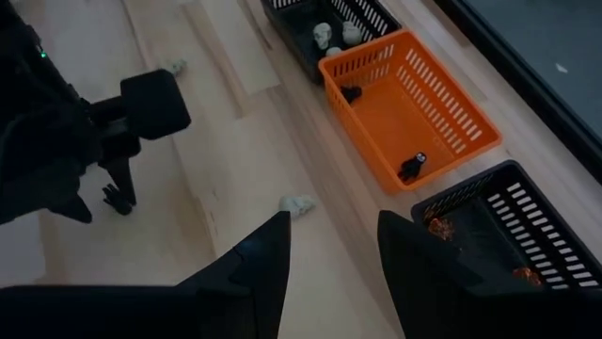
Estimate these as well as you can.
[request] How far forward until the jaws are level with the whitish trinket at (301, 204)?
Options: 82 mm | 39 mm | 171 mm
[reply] 171 mm
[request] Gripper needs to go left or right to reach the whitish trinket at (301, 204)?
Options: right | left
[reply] left
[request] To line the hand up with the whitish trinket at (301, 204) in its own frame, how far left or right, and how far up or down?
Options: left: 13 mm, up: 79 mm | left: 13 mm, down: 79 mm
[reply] left: 13 mm, down: 79 mm
